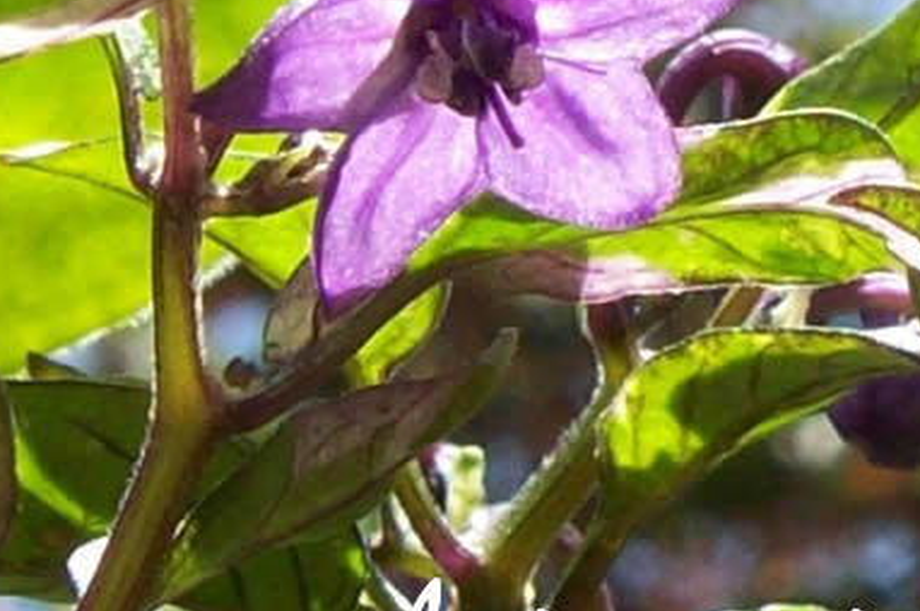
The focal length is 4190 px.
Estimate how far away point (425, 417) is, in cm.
16.6
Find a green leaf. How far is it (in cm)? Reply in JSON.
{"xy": [706, 217], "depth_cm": 17.0}
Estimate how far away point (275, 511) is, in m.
0.166
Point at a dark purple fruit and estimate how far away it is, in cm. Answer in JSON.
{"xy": [897, 419], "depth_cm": 18.9}
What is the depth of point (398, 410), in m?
0.166
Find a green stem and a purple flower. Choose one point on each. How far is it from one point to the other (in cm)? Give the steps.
Green stem: pixel (564, 460), depth ≈ 17.9 cm
Purple flower: pixel (490, 49), depth ≈ 16.9 cm
Difference in the image plane ≈ 1.8 cm
Depth difference = 17.9 - 16.9 = 1.0 cm
Distance = √(difference in the image plane² + depth difference²) = √(1.8² + 1.0²) = 2.1 cm
